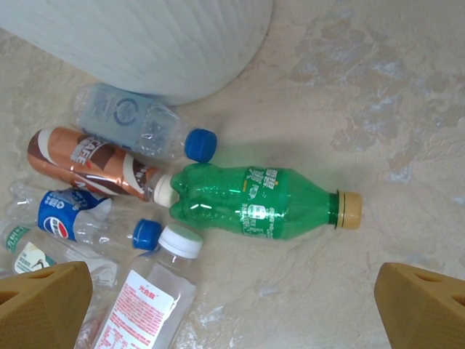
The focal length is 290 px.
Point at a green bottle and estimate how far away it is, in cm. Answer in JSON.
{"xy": [252, 201], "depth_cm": 22.5}
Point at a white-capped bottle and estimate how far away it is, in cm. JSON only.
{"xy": [157, 294], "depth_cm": 25.3}
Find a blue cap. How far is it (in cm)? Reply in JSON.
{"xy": [200, 141], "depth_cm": 26.8}
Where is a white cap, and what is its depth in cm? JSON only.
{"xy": [179, 240], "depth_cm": 26.0}
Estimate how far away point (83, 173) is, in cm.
28.5
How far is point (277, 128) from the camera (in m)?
0.291
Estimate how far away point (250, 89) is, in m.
0.306
